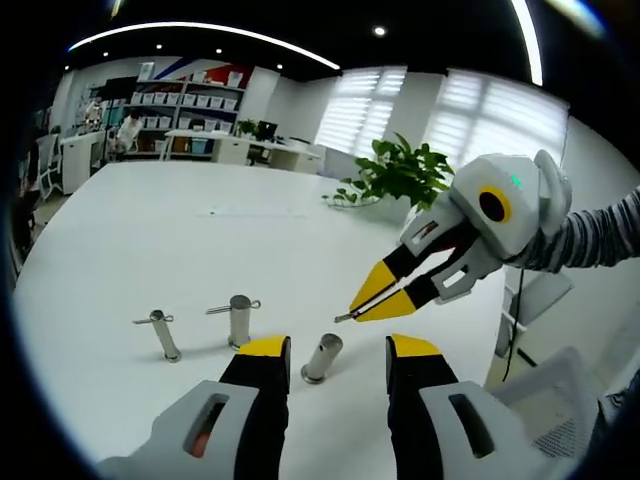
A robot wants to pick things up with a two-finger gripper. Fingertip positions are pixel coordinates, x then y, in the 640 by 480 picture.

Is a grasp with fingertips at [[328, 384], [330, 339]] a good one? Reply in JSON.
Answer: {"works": true}

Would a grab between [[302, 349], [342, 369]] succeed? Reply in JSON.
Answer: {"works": true}

